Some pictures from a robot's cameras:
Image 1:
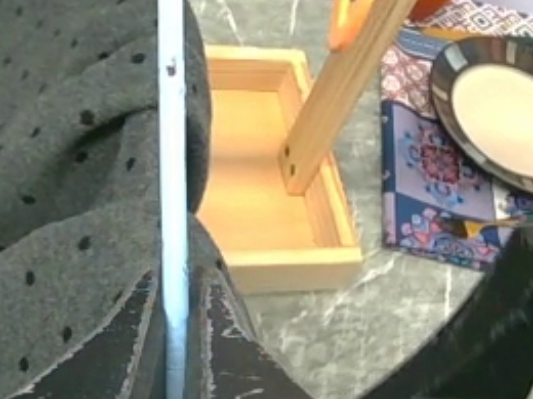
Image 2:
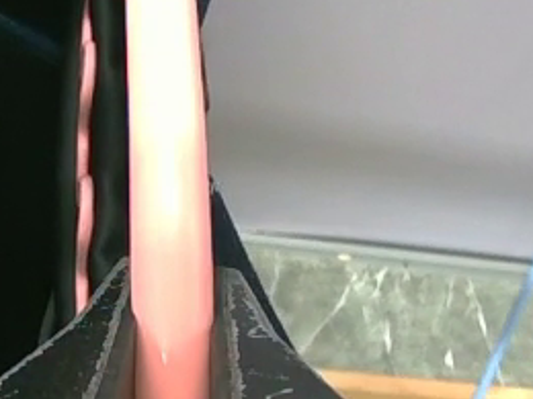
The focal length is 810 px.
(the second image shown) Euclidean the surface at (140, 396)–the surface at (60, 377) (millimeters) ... 10
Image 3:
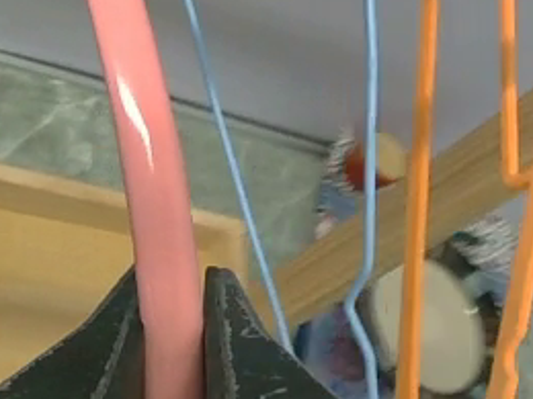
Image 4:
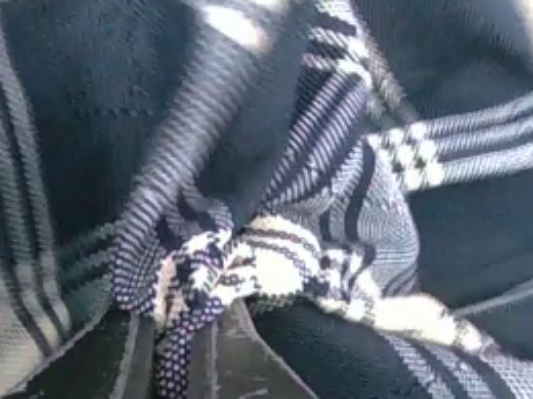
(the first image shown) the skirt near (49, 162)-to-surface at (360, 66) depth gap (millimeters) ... 408
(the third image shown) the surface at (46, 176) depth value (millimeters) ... 664
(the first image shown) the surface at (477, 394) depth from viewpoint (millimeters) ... 189
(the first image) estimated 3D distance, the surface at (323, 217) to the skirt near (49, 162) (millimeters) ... 519
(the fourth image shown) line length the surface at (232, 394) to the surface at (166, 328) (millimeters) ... 24
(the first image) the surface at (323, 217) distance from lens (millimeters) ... 724
